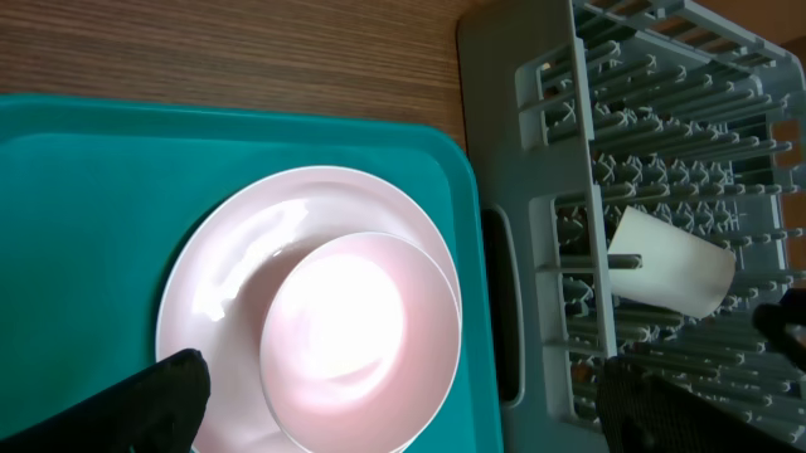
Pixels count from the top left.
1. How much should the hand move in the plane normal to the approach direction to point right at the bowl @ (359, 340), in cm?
2.8 cm left; 10.6 cm down.
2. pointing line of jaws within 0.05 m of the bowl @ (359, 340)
Nope
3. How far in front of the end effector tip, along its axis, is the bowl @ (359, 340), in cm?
Approximately 13.1 cm.
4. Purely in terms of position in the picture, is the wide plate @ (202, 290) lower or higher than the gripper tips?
Higher.
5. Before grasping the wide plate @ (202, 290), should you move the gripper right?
Nope
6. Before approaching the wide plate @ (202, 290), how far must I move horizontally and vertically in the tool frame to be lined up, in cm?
10.3 cm left; 4.9 cm down.
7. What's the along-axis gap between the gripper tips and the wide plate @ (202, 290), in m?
0.103 m.
